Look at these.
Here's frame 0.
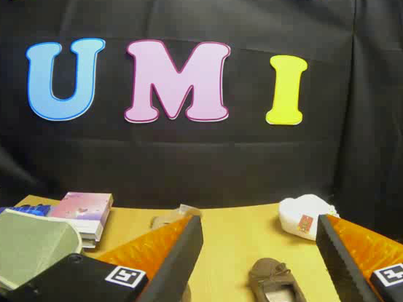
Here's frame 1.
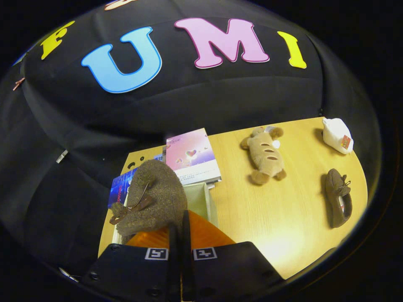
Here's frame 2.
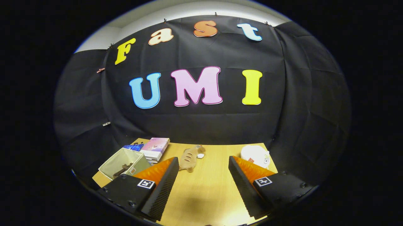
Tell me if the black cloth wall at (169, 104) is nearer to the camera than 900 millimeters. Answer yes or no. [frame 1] yes
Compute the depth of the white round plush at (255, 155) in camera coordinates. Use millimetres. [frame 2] 425 millimeters
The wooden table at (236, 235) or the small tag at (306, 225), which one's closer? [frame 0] the small tag
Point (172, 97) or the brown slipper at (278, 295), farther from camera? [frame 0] point (172, 97)
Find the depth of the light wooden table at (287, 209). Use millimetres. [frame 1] 310 millimeters
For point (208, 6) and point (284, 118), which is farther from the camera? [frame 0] point (284, 118)
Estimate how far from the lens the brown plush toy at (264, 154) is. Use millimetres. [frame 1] 407 millimeters
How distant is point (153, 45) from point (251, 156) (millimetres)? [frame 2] 1138 millimeters
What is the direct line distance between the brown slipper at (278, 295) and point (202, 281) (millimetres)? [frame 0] 189 millimeters
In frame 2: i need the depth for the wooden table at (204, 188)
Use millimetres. 382 millimeters
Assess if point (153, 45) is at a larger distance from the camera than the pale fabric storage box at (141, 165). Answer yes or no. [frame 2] yes
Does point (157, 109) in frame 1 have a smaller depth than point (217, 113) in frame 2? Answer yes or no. yes
